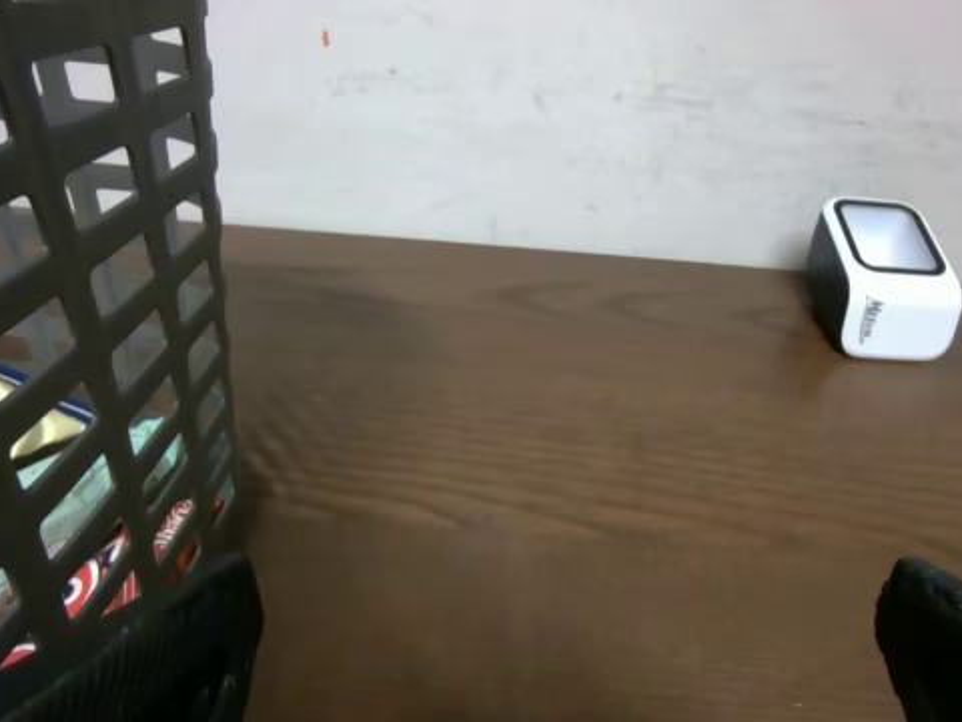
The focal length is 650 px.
Q: How far should you strafe to line up with the scanner? A rough figure will do.
A: Right by 23 centimeters.
Q: What's the remaining forward stroke to the scanner? A rough figure will do.
A: 36 centimeters.
